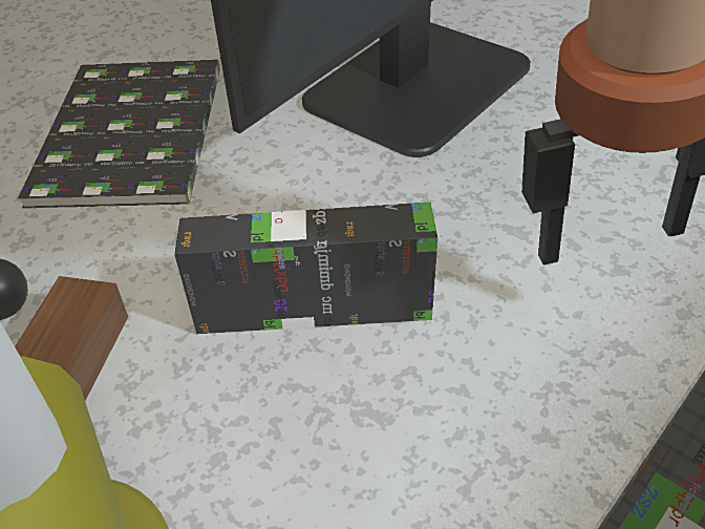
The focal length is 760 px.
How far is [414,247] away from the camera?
537 mm

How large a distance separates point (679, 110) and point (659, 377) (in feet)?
0.84

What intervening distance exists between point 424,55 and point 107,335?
46.1cm

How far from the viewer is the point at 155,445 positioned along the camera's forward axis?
52.3cm

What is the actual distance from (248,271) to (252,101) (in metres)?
0.16

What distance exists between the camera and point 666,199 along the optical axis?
0.69 metres

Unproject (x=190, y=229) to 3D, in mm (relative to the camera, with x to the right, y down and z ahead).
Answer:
(-118, -26, 545)

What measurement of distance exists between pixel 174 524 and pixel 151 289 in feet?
0.70

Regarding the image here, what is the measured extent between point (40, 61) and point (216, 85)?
0.24m

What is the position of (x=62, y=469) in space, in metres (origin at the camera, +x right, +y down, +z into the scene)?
(-0.132, 0.093, 0.336)

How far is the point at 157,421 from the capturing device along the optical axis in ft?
1.76

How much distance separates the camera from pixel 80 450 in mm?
355

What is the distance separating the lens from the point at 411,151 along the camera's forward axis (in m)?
0.73

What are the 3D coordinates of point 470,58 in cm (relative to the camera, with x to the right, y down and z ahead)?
(13.1, -22.9, 84.6)

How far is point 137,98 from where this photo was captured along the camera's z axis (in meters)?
0.81

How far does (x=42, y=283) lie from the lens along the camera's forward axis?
636 mm

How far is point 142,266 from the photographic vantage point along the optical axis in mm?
648

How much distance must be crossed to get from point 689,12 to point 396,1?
421 millimetres
